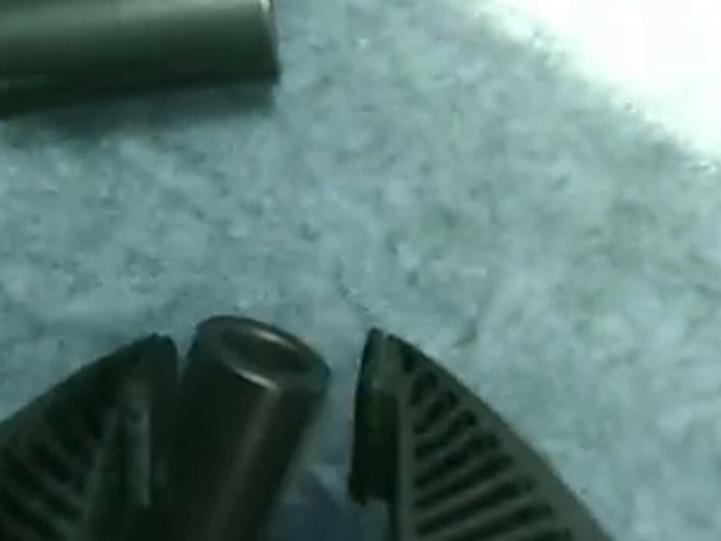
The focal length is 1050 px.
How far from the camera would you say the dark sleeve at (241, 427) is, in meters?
0.120 meters
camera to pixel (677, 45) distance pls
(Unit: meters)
0.131 meters
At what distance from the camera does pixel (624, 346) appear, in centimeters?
14.4 centimeters
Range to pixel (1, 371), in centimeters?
14.1 centimeters
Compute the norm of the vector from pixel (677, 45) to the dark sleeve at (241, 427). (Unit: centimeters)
7.0 centimeters
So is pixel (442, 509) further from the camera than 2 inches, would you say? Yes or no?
yes
